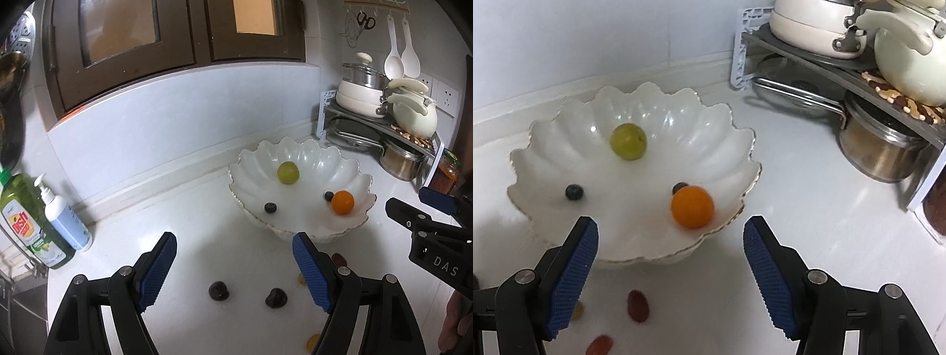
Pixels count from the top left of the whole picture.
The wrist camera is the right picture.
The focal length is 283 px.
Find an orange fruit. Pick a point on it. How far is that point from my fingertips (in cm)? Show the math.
Where the fingertips would meet: pixel (673, 222), depth ≈ 12.9 cm
Orange fruit: pixel (692, 206), depth ≈ 27.3 cm
Forward = object depth − fingertip depth = 27.3 − 12.9 = 14.4 cm
Right of the fingertips ≈ 2.0 cm
Down from the fingertips ≈ 2.5 cm
Total distance = √(forward² + right² + down²) = √(14.4² + 2.0² + 2.5²) = 14.8 cm
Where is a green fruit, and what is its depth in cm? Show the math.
Location: (628, 141)
Edge pixels: (615, 128), (642, 156)
Size in the image = √((642 − 615)² + (156 − 128)²) = 39 px
Actual size ≈ 5.0 cm
Distance from the camera = focal length × actual size ÷ size in the image = 283 × 5.0 ÷ 39 = 36.3 cm
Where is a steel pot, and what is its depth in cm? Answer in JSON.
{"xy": [882, 145], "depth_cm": 31.1}
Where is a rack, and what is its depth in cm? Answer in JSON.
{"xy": [849, 68], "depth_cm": 33.8}
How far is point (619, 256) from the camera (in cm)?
25.9
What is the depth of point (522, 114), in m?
0.429
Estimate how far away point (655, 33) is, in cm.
46.7
